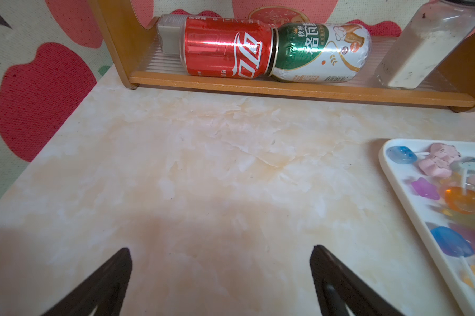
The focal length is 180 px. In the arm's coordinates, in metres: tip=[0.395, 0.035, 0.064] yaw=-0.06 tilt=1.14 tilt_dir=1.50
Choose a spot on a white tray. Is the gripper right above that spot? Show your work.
White tray: at (423, 208)
Going straight down, the gripper lands at: (217, 270)
Error right in the picture ≈ 0.195 m
Error up in the picture ≈ 0.047 m
Picture right, in the arm's axes = (cos(yaw), sin(yaw)) = (cos(-0.06), sin(-0.06)) = (0.998, -0.060)
Picture up, in the arm's axes = (-sin(yaw), cos(yaw)) = (0.060, 0.998)
Move = error right × picture right + error up × picture up = 0.195 × (0.998, -0.060) + 0.047 × (0.060, 0.998) = (0.197, 0.035) m
Goal = tip + move = (0.395, 0.035) + (0.197, 0.035) = (0.592, 0.070) m
Distance to move = √(0.197² + 0.035²) = 0.200 m
Lined up (within 0.02 m)? 0.200 ≥ 0.02, so no
